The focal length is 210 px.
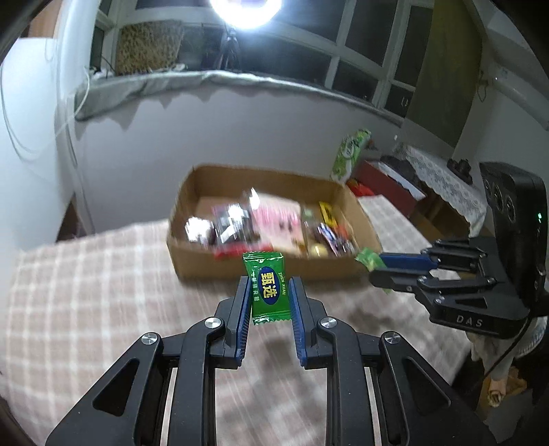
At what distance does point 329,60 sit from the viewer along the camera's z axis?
1248mm

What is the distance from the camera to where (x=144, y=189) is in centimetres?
62.3

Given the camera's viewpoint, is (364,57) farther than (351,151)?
Yes

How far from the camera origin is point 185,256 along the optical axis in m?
0.198

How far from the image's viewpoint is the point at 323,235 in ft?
0.964

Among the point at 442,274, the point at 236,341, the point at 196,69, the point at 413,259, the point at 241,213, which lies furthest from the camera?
the point at 196,69

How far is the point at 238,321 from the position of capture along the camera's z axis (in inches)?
3.27

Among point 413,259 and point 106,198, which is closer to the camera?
point 413,259

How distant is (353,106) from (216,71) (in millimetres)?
604

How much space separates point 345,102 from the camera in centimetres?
73.7

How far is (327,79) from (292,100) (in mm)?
1105

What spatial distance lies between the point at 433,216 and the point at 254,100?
142.9 cm

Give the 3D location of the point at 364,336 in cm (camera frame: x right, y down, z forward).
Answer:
(3.9, 4.5, 7.3)

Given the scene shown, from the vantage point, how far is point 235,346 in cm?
7.1

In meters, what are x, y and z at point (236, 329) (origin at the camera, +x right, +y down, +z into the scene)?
(-0.014, 0.041, 0.077)

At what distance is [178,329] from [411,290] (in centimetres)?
21.7

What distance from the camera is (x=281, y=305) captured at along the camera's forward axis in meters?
0.119
